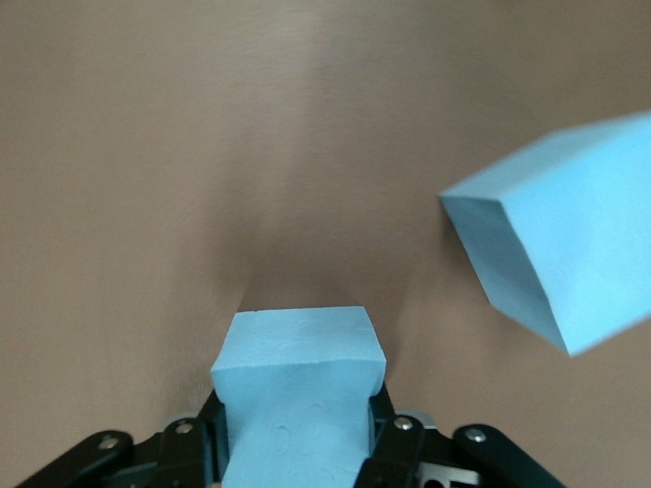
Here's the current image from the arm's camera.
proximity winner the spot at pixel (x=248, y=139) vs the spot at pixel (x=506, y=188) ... the spot at pixel (x=506, y=188)
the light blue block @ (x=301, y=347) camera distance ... 14 cm
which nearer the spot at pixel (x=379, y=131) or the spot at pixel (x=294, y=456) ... the spot at pixel (x=294, y=456)
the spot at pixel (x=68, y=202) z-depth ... 17 cm
